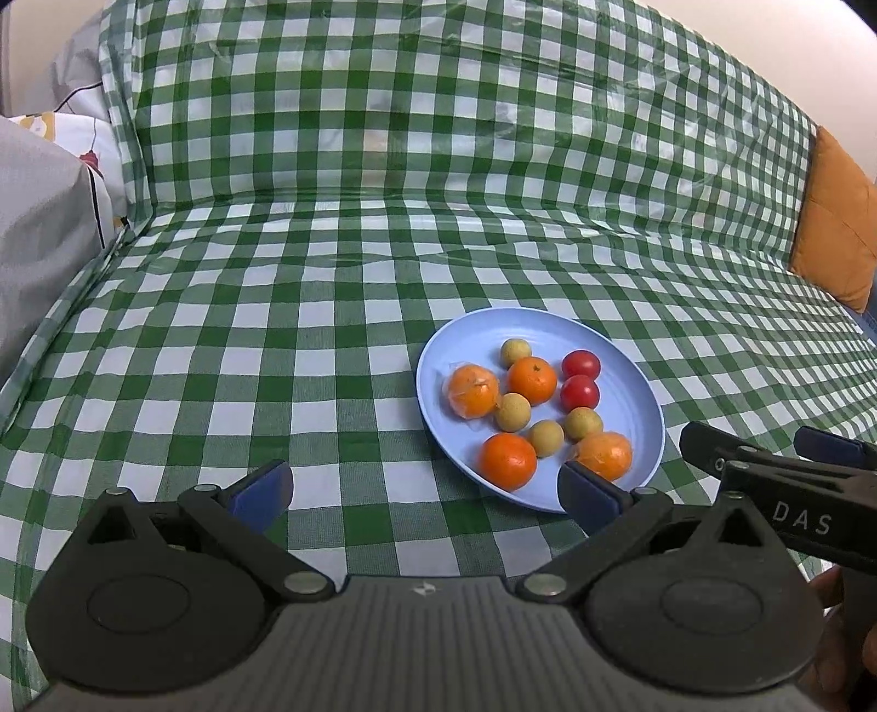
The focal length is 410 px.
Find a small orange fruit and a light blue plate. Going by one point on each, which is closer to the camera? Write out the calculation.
Small orange fruit: at (473, 389), depth ~ 28.0 cm
Light blue plate: at (628, 409), depth ~ 31.5 cm
Compare the depths: 28.0 < 31.5
Answer: small orange fruit
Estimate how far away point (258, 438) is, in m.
0.264
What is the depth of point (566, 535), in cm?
23.7
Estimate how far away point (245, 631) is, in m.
0.045
